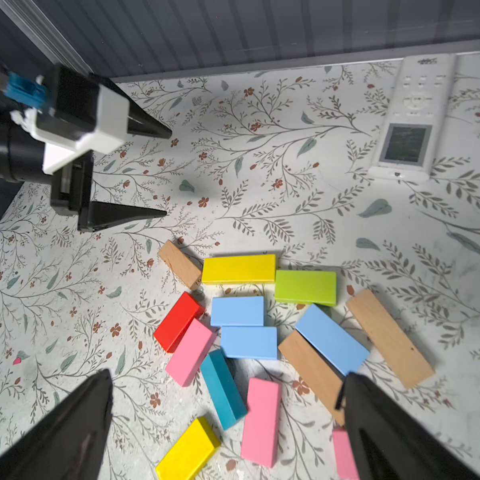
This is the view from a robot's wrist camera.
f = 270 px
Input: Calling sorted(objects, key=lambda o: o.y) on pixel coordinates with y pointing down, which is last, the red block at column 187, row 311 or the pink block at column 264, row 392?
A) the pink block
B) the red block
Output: A
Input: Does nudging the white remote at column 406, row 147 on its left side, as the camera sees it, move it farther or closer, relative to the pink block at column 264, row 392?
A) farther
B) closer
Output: A
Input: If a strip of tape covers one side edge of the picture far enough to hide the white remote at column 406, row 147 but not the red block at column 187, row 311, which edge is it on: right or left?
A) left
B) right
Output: B
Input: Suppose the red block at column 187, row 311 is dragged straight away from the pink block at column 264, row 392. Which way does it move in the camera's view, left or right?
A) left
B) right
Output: A
